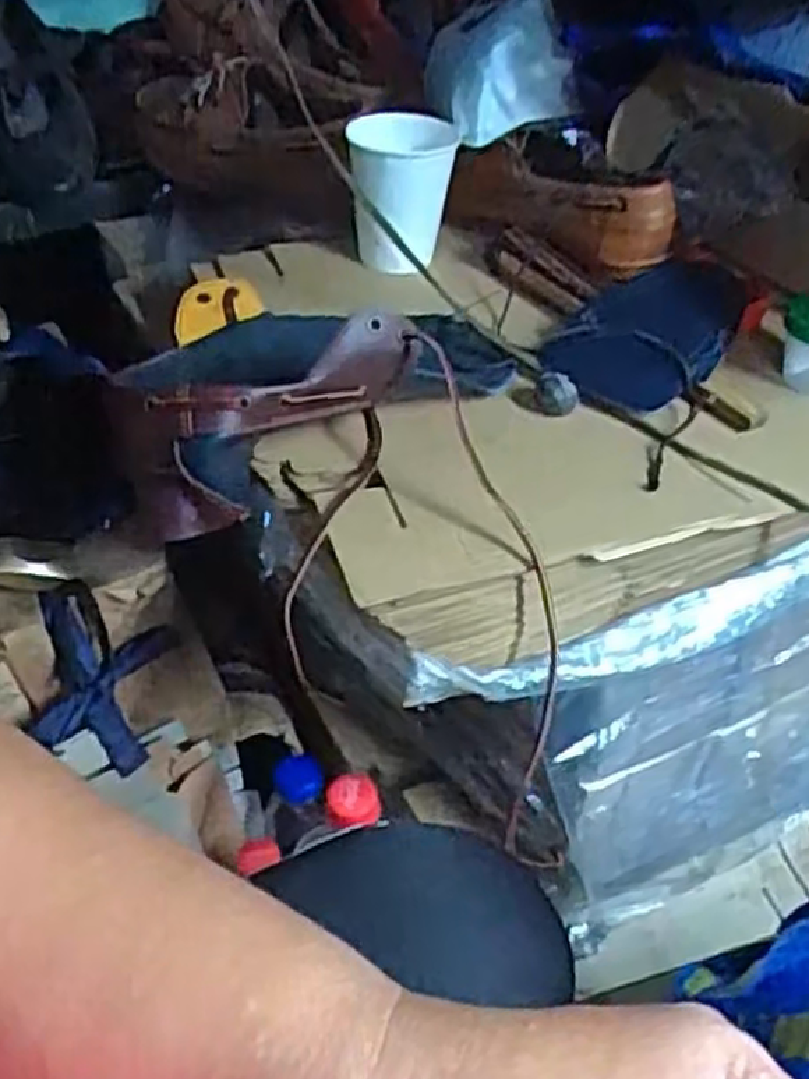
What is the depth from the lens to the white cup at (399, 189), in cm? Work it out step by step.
Edge pixels: (401, 111), (401, 275)
Actual span across the line of sight: about 10.9 cm
Span in the image = 275 - 111 = 164 px
Focal length: about 1060 px
Depth = focal length * actual span / span in the image = 1060 * 10.9 / 164 = 70.5 cm
